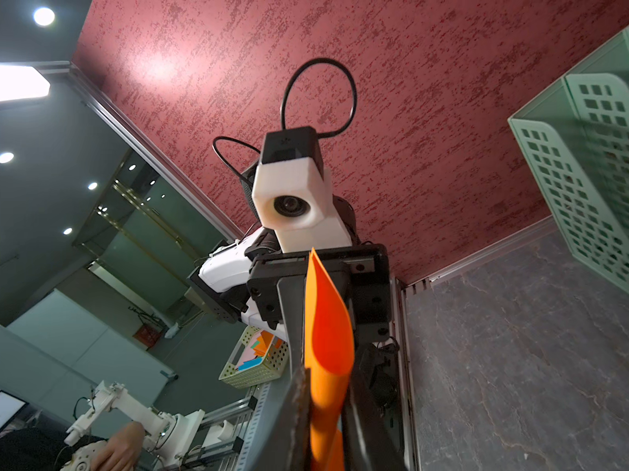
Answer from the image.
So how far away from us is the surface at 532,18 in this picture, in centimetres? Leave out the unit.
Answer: 43.6
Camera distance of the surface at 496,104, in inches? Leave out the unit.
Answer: 20.0
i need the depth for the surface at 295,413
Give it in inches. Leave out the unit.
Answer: 2.8
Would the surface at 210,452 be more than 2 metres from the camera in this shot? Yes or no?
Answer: No
